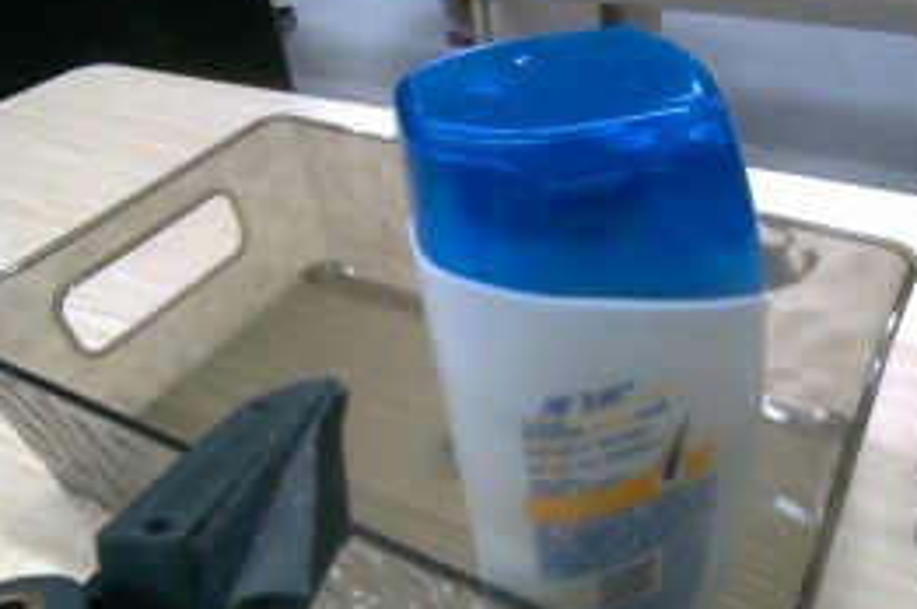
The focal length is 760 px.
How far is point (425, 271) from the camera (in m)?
0.11
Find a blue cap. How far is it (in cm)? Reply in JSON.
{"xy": [575, 166], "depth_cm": 9.0}
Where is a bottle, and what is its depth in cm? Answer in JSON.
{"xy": [586, 229], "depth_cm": 9.6}
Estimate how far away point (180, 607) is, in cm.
6.4
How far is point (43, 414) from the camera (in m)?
0.22
